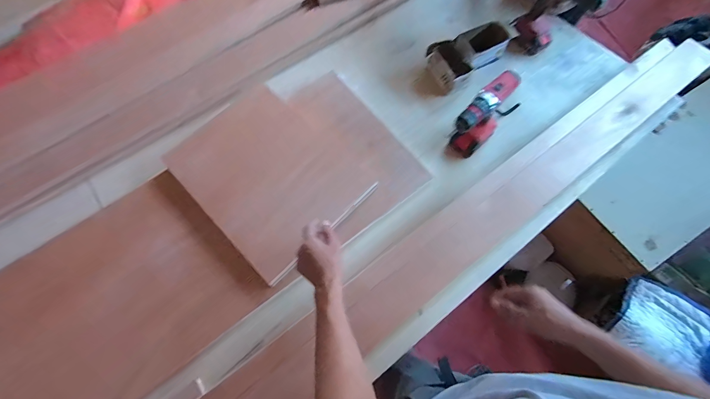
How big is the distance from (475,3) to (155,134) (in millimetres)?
1167

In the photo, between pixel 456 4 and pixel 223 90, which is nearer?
pixel 223 90

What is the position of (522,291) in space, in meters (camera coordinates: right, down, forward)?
(0.318, 0.176, 0.587)

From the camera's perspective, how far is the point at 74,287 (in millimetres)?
697

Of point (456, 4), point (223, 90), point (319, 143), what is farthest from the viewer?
point (456, 4)

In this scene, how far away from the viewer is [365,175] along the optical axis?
79.4 cm

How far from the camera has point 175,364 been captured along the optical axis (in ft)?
2.572

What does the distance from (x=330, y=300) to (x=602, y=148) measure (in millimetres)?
821

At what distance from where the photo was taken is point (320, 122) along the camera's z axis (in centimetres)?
86.8

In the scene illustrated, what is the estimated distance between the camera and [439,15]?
1.036 m

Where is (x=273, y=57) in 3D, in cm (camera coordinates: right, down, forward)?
(-25.3, -44.0, 95.6)

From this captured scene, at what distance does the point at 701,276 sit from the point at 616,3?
1.186 m

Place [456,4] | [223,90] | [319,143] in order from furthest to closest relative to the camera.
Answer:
[456,4] → [223,90] → [319,143]

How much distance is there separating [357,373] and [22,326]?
70.8 cm

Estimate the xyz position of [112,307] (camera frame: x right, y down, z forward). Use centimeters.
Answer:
(-58.0, 25.8, 73.9)

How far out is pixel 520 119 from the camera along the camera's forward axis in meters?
0.939

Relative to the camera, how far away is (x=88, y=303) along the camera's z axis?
71.3 cm

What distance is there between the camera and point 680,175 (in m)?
1.199

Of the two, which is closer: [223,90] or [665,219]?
[223,90]

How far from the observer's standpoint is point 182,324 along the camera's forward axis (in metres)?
0.810

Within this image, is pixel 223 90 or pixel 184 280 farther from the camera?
pixel 223 90

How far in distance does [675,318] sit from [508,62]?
1071 mm

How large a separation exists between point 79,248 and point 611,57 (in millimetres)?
1542
